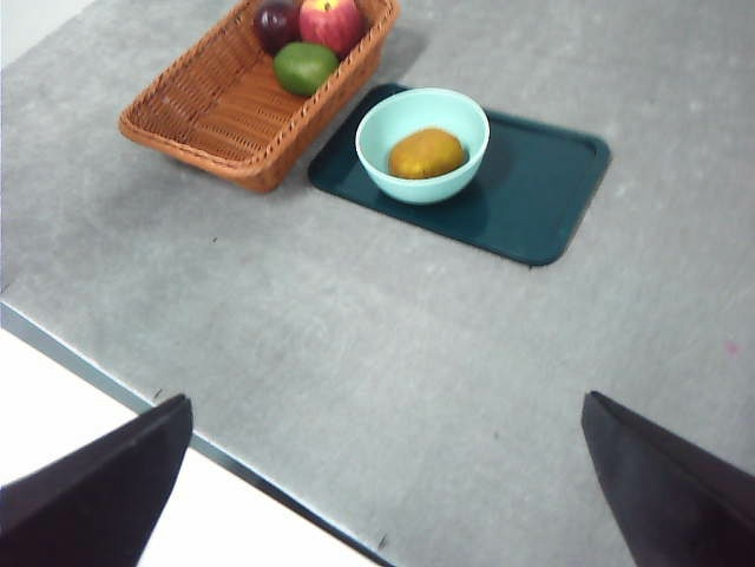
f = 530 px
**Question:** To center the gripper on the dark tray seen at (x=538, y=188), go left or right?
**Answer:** right

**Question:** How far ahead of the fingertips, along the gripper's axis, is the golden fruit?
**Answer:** 38.0cm

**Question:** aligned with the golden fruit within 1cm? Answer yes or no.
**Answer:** no

